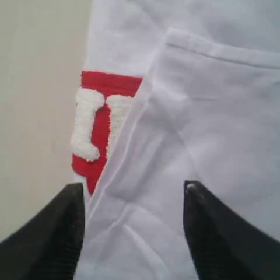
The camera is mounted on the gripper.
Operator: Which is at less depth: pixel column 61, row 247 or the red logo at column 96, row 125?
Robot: pixel column 61, row 247
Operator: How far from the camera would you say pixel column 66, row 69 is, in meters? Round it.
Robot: 0.23 m
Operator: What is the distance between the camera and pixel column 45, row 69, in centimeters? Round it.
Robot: 24 cm
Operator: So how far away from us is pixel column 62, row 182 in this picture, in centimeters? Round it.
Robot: 25 cm
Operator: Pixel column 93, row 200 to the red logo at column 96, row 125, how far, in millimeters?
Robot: 51 mm
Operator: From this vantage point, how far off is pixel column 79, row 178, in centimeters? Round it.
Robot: 19 cm
